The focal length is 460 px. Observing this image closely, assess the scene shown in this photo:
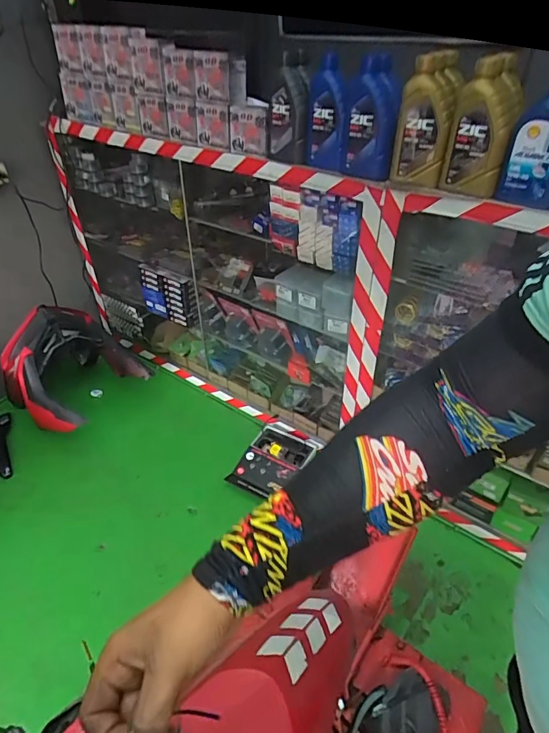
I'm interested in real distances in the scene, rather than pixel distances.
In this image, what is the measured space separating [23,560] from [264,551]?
1519mm

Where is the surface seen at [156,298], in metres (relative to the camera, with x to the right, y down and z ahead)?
(-0.491, -0.282, 1.900)

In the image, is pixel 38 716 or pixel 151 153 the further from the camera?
pixel 151 153

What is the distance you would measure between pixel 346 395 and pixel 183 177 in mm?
872

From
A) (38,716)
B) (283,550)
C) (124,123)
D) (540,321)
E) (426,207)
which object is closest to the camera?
(540,321)

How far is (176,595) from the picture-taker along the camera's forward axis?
1.134 feet

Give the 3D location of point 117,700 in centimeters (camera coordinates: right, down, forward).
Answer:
(-11.1, 23.7, 32.5)

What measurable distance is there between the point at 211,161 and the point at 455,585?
1.454 m

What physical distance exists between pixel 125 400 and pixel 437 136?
1611 millimetres

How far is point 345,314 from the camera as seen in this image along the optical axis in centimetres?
137.6

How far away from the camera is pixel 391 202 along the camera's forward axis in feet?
3.595

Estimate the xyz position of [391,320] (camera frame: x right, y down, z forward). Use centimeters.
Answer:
(34.6, -13.6, 135.5)

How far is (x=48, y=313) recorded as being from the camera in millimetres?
1813

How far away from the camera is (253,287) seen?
5.293 feet

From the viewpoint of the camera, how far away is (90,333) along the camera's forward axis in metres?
1.947

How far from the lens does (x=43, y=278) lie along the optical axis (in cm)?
204.8

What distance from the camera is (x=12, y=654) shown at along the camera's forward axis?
1288 mm

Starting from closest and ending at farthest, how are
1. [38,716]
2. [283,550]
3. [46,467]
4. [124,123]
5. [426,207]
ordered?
[283,550], [426,207], [38,716], [124,123], [46,467]

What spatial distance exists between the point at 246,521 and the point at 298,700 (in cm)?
28.7

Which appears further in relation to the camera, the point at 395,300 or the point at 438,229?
the point at 395,300

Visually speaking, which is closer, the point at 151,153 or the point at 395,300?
the point at 395,300

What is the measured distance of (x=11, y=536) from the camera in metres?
1.572

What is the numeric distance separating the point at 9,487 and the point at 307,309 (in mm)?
1286
